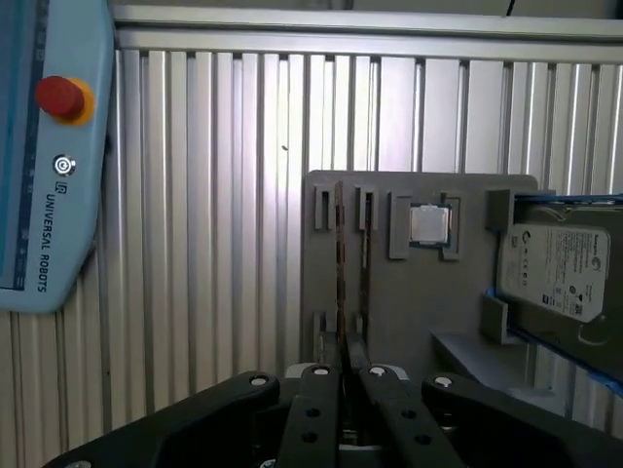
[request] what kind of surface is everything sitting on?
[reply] It's a ridged, silver metal work surface with long parallel grooves.
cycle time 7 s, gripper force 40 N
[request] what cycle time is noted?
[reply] 7 s
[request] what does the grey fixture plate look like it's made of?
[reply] It looks like matte grey plastic.
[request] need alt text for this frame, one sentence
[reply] Wrist camera view of a black gripper over a grey fixture holding computer parts, with a Universal Robots pendant at the left.
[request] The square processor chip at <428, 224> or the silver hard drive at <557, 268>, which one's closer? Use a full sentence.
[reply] Between the square processor chip at <428, 224> and the silver hard drive at <557, 268>, the nearer to the camera turns out to be the silver hard drive.
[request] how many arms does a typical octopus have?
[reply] eight
